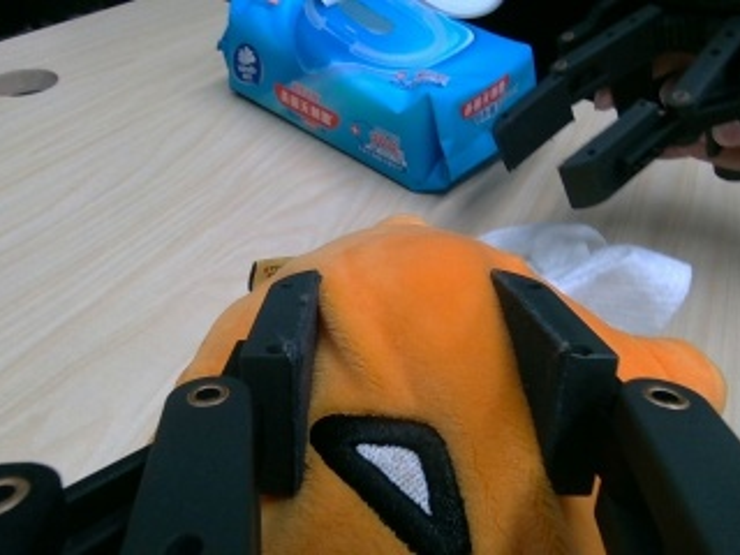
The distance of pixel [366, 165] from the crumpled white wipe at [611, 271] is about 15.9 cm.
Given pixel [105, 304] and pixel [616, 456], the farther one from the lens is pixel [105, 304].
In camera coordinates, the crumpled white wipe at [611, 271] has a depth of 24.5 cm.
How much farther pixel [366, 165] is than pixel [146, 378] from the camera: 11.7 cm.
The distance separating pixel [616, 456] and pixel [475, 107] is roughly 25.7 cm.
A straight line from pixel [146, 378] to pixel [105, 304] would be 5.1 cm long.
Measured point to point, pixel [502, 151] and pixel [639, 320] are 10.1 cm apart.
